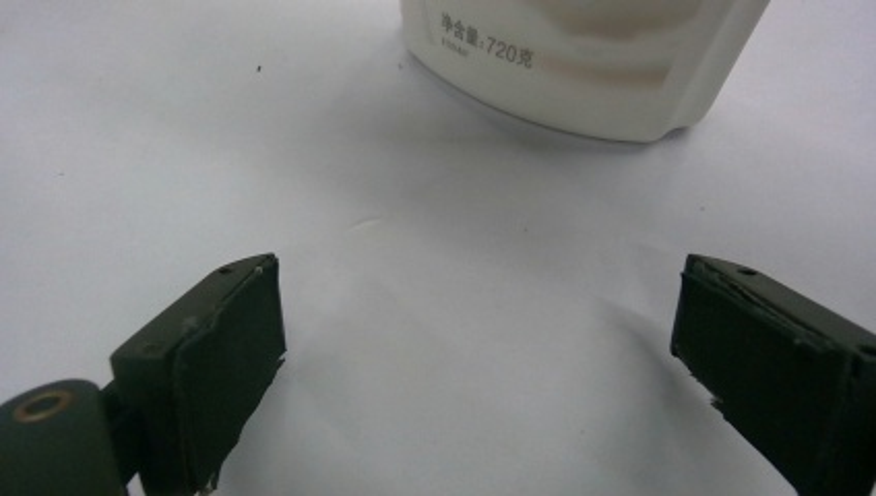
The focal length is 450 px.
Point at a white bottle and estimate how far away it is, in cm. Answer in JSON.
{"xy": [604, 67], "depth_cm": 11.1}
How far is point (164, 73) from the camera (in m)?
0.15
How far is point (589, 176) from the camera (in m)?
0.13
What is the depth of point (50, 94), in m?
0.15
